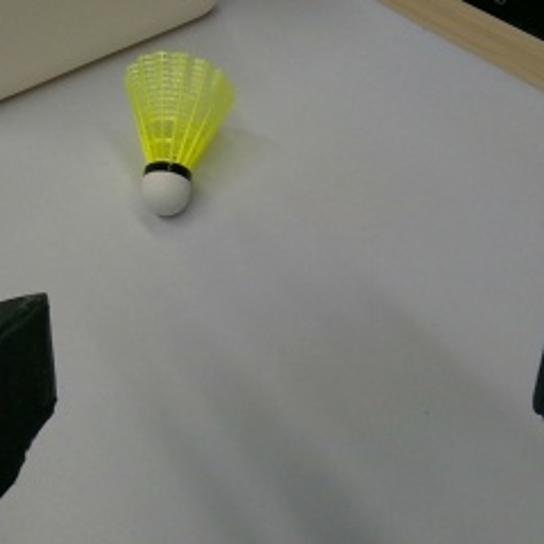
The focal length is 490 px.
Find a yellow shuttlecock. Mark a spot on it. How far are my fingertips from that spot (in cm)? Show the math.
Where the fingertips would meet: at (283, 300), depth ≈ 11.2 cm
Yellow shuttlecock: at (180, 87), depth ≈ 26.4 cm
Ahead = object depth - fingertip depth = 26.4 - 11.2 = 15.2 cm
Right of the fingertips ≈ -4.3 cm
Down from the fingertips ≈ -10.6 cm
Distance = √(ahead² + right² + down²) = √(15.2² + (-4.3)² + (-10.6)²) = 19.0 cm
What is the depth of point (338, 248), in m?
0.266
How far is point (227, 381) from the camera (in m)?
0.224
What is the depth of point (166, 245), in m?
0.266
